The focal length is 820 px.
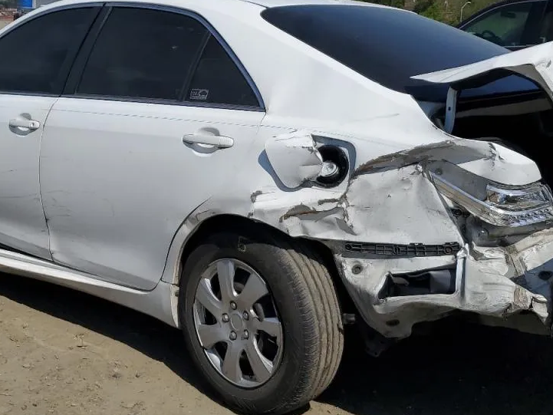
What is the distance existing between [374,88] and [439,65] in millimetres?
578

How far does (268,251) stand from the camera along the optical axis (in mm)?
3006

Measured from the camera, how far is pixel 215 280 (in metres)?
3.28

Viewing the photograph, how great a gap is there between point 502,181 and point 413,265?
398mm

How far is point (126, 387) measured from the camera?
3.54 metres

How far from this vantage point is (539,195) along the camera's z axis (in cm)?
273

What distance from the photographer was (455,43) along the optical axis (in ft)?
12.6

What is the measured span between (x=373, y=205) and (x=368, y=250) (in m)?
0.16

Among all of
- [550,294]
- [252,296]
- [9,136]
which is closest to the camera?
[550,294]

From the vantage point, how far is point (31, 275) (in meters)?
4.07

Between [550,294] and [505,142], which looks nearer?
[550,294]

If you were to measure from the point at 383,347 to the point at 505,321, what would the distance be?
1.73ft

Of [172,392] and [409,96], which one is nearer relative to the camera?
[409,96]

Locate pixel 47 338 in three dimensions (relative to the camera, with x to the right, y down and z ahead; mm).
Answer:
(-1122, 643, 4021)

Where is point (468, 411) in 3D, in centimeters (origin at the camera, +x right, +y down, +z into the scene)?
(79, 84, 336)

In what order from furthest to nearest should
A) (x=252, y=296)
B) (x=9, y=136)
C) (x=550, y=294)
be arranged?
(x=9, y=136) → (x=252, y=296) → (x=550, y=294)

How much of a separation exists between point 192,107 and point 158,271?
71 cm

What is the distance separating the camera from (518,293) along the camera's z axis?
2.56m

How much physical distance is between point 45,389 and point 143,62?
1.49 metres

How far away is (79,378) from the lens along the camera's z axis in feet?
11.9

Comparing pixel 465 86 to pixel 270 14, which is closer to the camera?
pixel 465 86

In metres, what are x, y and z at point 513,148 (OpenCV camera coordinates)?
(0.86, -0.22, 2.97)

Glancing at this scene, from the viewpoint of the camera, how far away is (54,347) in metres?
3.92
